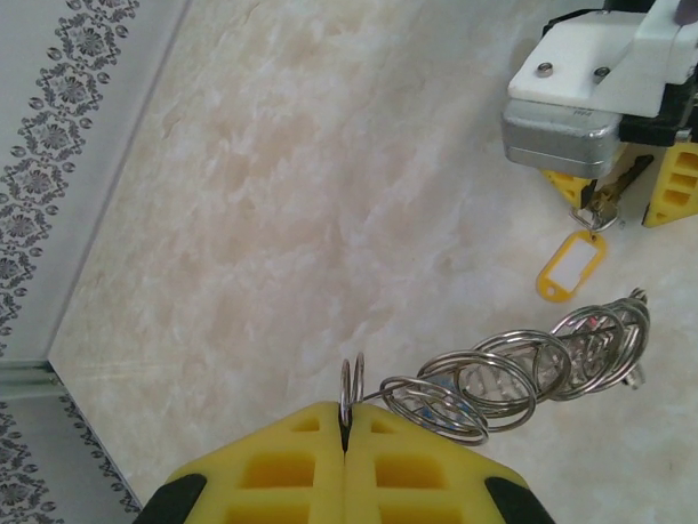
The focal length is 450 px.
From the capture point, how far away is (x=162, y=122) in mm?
533

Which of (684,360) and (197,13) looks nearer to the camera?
(684,360)

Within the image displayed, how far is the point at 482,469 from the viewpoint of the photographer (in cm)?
6.6

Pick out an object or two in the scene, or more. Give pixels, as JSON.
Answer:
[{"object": "keyring", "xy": [352, 381]}]

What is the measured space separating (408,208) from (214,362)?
0.782 ft

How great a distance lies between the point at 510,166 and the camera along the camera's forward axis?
30.5 cm

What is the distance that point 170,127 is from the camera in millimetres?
523

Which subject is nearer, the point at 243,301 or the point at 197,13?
the point at 243,301

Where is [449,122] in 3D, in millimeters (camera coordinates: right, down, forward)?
(74, -103, 333)

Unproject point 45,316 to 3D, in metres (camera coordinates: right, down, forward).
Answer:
(-0.425, 0.077, 0.616)

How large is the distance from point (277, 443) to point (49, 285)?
663 mm

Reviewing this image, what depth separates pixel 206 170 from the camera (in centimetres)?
47.6

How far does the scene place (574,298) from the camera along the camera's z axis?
0.272 meters

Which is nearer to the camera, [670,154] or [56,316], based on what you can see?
[670,154]

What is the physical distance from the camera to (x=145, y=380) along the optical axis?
482 mm

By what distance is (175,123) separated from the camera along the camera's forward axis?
20.45 inches

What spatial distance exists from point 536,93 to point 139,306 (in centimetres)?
47.3

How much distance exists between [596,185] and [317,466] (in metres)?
0.267
